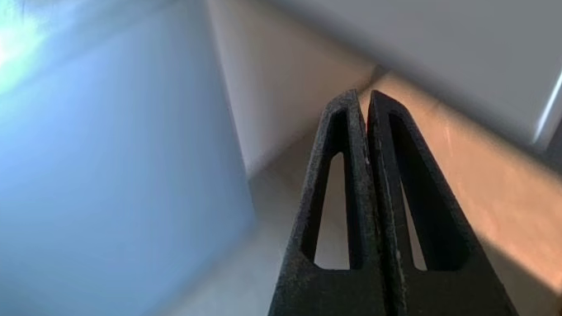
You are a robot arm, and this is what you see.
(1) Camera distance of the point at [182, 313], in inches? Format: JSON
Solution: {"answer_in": 46.3}
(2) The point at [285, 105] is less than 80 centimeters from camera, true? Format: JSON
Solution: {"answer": false}
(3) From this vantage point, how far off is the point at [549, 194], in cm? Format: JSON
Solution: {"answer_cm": 122.0}
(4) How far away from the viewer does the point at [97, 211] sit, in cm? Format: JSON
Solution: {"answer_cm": 84.1}
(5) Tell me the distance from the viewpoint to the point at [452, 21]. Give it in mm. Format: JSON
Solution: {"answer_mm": 344}
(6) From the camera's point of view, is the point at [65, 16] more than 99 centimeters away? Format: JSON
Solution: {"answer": false}
